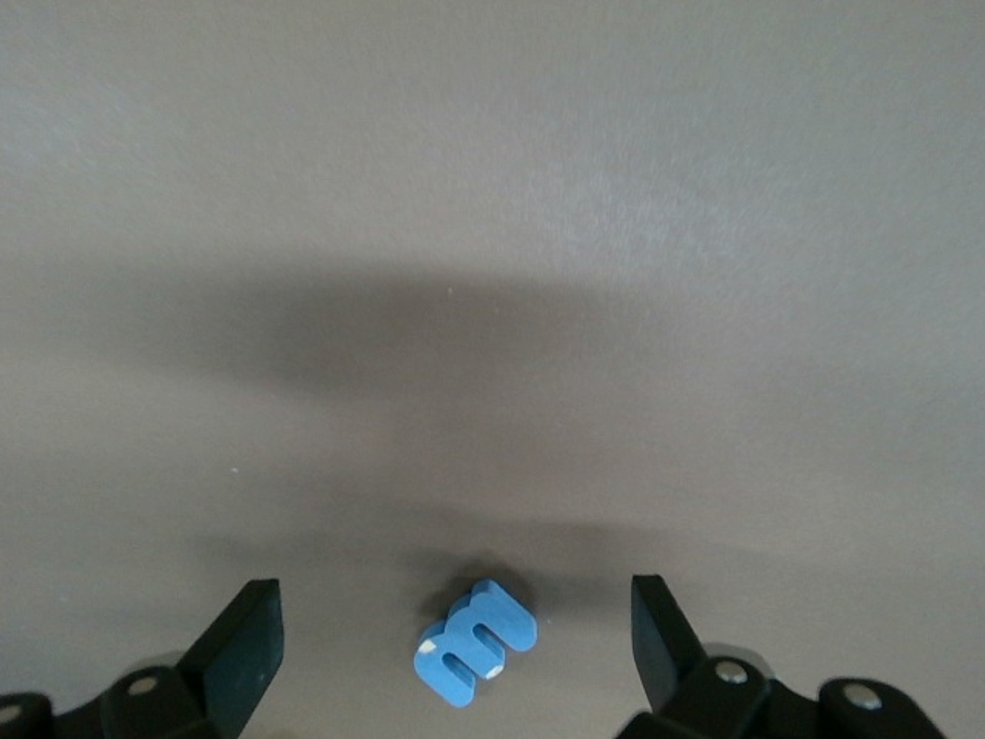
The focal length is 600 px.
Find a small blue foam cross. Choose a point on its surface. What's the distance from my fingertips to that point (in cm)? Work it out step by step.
Where the fingertips would meet: pixel (456, 588), depth ≈ 16.4 cm
Small blue foam cross: pixel (459, 647), depth ≈ 17.8 cm
Ahead = object depth - fingertip depth = 17.8 - 16.4 = 1.4 cm
Right of the fingertips ≈ 0.0 cm
Down from the fingertips ≈ 2.3 cm
Total distance = √(ahead² + right² + down²) = √(1.4² + 0.0² + 2.3²) = 2.7 cm
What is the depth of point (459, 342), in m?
0.169
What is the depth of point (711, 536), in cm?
17.6
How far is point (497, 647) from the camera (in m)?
0.181
